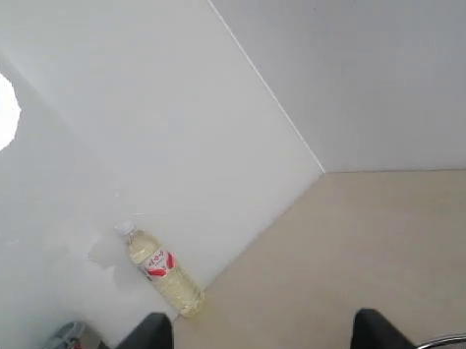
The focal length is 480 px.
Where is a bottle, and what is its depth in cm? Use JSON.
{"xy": [158, 264], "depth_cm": 89.6}
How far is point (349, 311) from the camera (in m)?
0.68
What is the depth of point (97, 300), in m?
0.91
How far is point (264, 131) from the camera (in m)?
1.05
